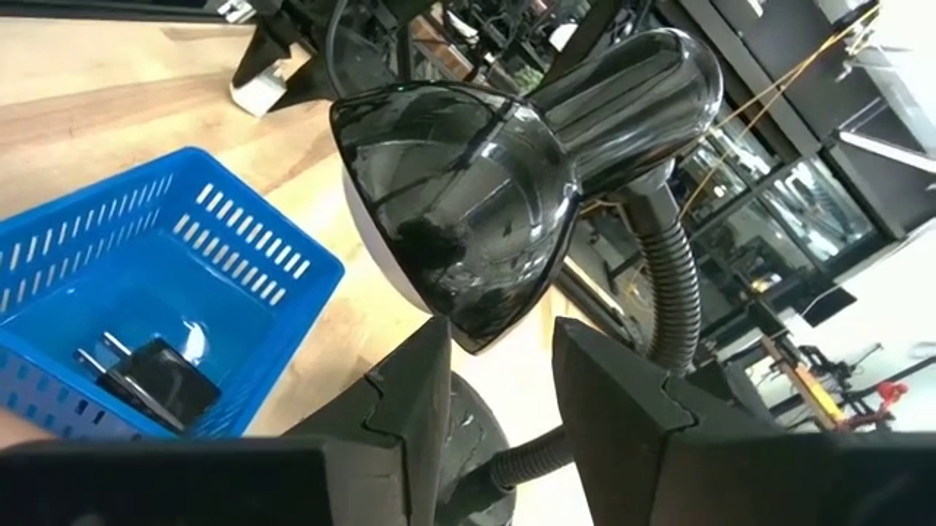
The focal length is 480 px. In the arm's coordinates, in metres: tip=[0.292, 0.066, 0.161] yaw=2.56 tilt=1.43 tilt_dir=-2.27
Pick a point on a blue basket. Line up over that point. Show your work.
Blue basket: at (161, 254)
Where the gripper would land: below the picture
Error right in the picture ≈ -0.101 m
Error up in the picture ≈ 0.150 m
Picture right, in the arm's axes = (cos(yaw), sin(yaw)) = (cos(2.56), sin(2.56)) = (-0.836, 0.549)
Picture up, in the arm's axes = (-sin(yaw), cos(yaw)) = (-0.549, -0.836)
Move = error right × picture right + error up × picture up = -0.101 × (-0.836, 0.549) + 0.150 × (-0.549, -0.836) = (0.002, -0.181) m
Target = tip + move = (0.292, 0.066) + (0.002, -0.181) = (0.294, -0.115) m
Length of the move = √(0.002² + (-0.181)²) = 0.181 m
Already lined up (within 0.02 m)? 0.181 ≥ 0.02, so no
